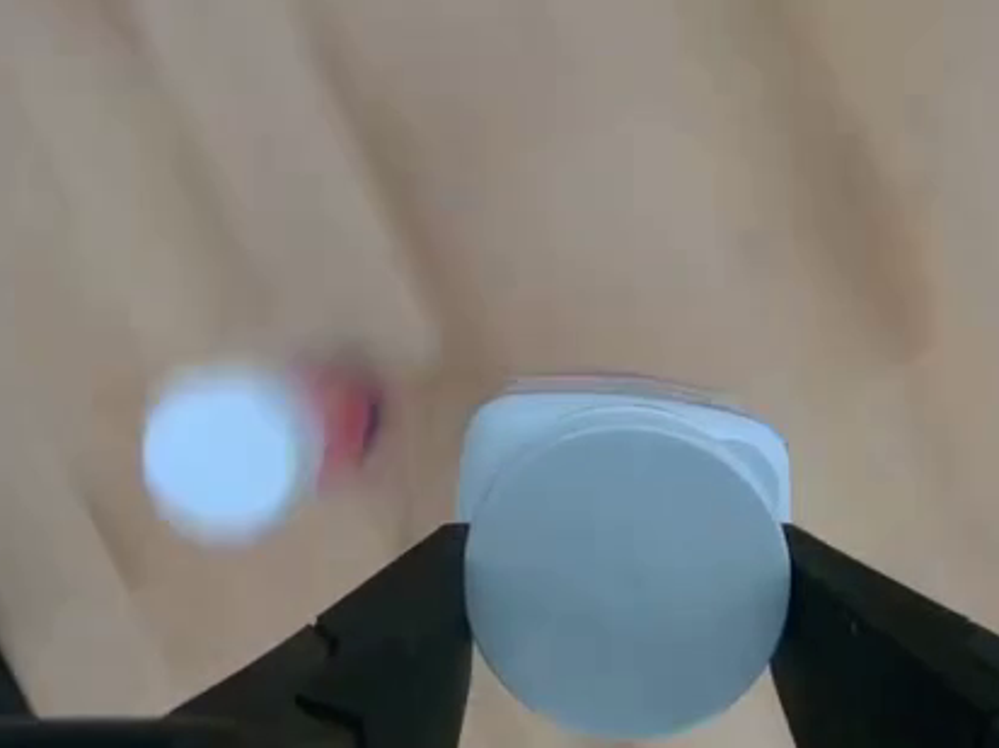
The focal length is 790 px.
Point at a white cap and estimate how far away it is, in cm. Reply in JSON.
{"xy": [231, 436], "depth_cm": 17.8}
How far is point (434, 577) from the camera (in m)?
0.09
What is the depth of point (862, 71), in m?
0.23
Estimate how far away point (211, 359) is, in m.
0.26
